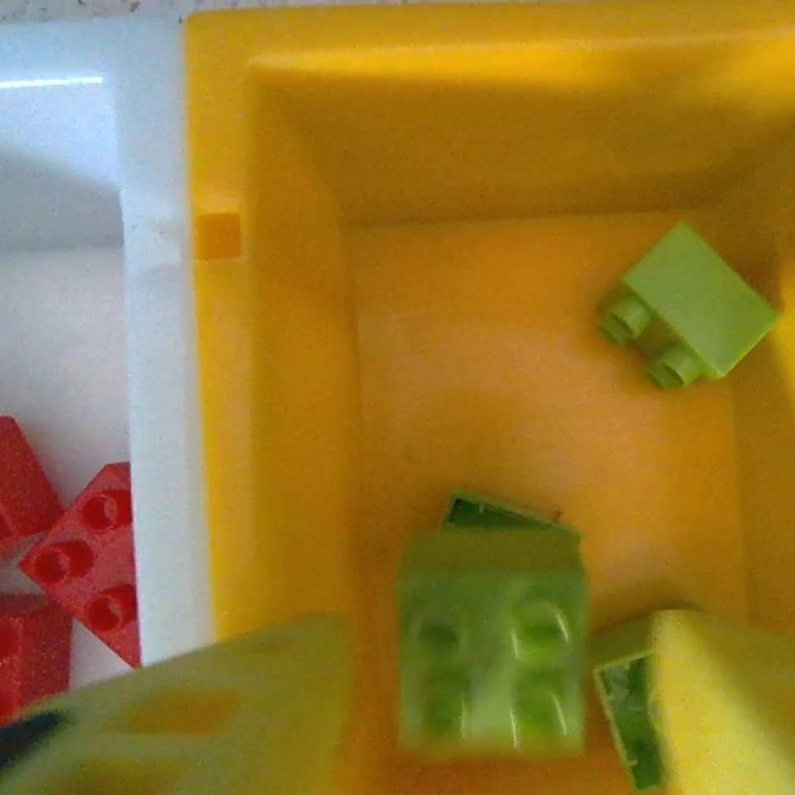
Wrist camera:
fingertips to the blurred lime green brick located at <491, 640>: 2.3 centimetres
